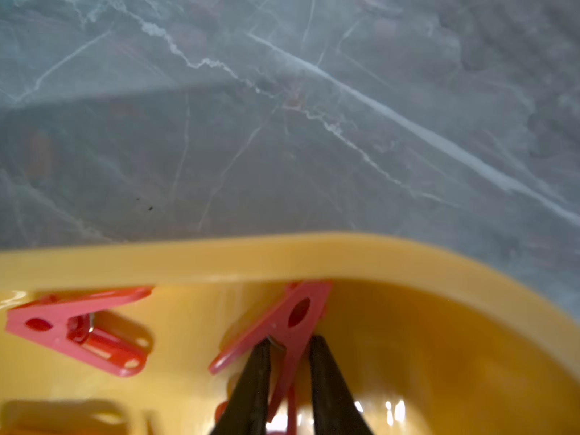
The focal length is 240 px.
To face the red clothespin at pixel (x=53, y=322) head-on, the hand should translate 90 mm left and 9 mm up.
